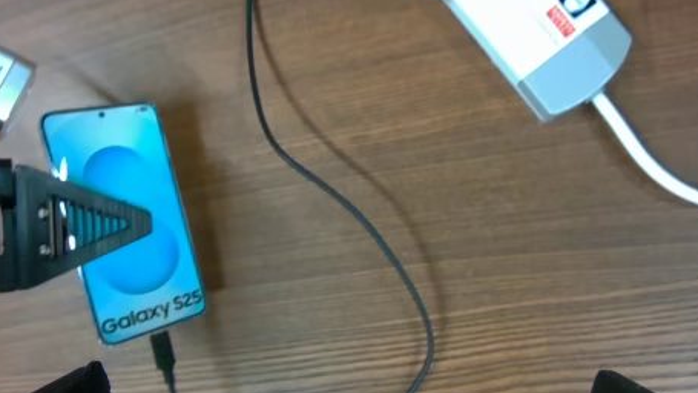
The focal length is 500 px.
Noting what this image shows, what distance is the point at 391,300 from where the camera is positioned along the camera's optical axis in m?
0.329

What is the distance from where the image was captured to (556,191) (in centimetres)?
31.3

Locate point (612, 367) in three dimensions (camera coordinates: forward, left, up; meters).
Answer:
(0.306, -0.165, -0.107)

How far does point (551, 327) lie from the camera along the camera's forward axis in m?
0.312

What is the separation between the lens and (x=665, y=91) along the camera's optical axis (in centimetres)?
30.3

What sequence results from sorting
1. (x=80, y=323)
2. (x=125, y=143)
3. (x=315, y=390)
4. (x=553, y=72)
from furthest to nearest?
(x=80, y=323) > (x=315, y=390) > (x=125, y=143) > (x=553, y=72)

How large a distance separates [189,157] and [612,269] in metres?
0.291

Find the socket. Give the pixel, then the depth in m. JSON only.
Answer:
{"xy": [522, 13], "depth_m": 0.293}

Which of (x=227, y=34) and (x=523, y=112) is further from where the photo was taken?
(x=227, y=34)

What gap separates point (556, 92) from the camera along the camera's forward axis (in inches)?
11.43

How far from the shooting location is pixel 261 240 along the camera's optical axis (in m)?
0.345

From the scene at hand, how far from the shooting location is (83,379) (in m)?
0.085

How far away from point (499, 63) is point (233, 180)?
7.52 inches

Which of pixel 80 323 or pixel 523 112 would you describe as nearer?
pixel 523 112

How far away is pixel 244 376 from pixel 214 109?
0.620ft

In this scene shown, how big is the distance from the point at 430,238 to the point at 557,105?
11.1cm

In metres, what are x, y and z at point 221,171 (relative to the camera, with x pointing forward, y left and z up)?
(0.350, 0.089, 0.018)

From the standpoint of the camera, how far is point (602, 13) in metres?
0.291
